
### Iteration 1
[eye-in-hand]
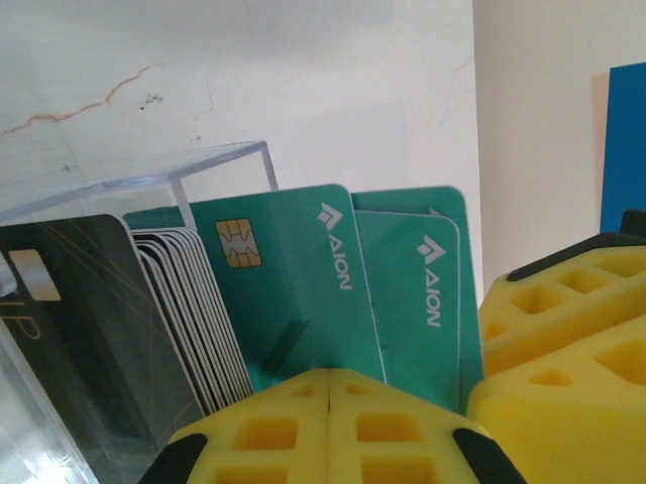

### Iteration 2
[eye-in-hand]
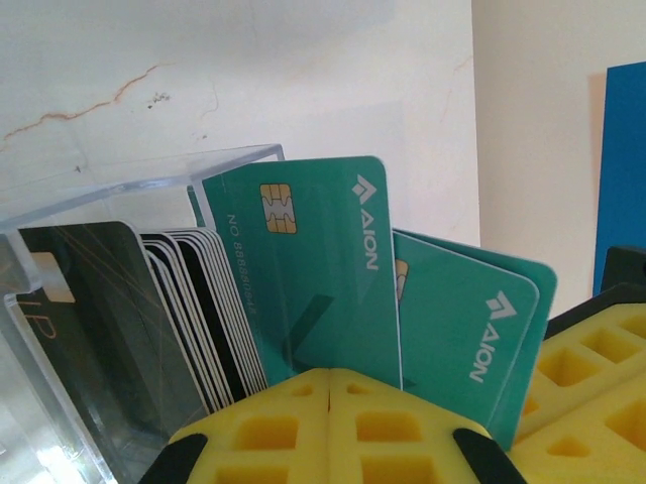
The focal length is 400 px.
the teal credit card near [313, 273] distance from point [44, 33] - 13 centimeters
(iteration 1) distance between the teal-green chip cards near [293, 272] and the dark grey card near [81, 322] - 4 centimeters
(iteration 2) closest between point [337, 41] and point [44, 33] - Point [44, 33]
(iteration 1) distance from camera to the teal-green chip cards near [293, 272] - 8 centimeters
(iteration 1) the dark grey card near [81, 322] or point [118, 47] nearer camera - The dark grey card near [81, 322]
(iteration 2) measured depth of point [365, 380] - 8 centimeters
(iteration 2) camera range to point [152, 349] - 7 centimeters
